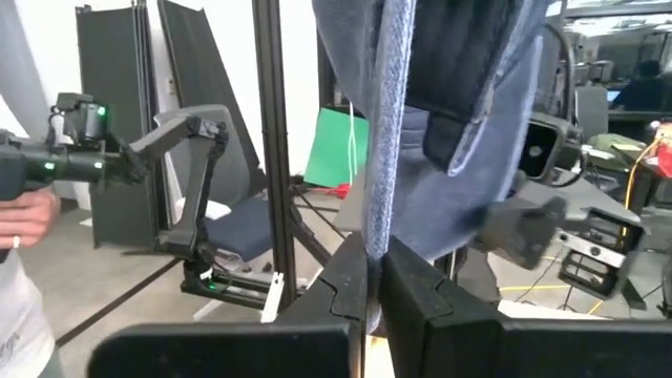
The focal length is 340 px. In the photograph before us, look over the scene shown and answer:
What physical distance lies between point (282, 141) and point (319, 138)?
2.935 m

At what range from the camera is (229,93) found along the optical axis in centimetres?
271.6

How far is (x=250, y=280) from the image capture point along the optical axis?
0.826 metres

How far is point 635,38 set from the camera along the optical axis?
2698 millimetres

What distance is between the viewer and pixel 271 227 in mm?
665

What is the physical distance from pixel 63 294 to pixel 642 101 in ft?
15.111

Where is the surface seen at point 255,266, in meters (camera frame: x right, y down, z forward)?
(-0.439, 0.386, 1.724)

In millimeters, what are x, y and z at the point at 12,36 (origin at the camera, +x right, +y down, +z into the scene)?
(-2428, -1130, 2486)

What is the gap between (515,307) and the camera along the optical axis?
2.443ft

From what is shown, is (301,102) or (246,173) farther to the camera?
(301,102)

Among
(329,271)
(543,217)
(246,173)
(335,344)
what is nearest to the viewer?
(335,344)

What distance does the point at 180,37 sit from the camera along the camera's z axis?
226.7cm

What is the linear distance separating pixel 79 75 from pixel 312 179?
6.903ft

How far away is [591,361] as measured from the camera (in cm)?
3.7

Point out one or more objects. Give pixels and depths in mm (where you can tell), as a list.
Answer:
- cloth (441, 126)
- hat (377, 225): 89 mm

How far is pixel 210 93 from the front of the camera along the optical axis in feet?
8.193

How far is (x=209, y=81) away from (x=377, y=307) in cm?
273.5

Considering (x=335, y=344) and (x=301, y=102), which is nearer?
(x=335, y=344)
